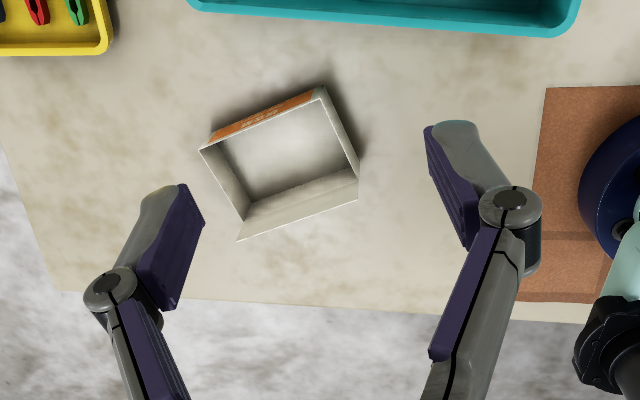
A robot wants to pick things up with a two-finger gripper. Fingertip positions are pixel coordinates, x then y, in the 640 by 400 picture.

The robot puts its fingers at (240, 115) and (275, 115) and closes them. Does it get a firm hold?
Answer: No

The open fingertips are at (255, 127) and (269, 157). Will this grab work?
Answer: No

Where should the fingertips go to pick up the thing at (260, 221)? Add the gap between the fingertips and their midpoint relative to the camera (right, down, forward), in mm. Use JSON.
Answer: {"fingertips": [[292, 182], [308, 223]], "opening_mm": 48, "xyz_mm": [-19, 3, 468]}

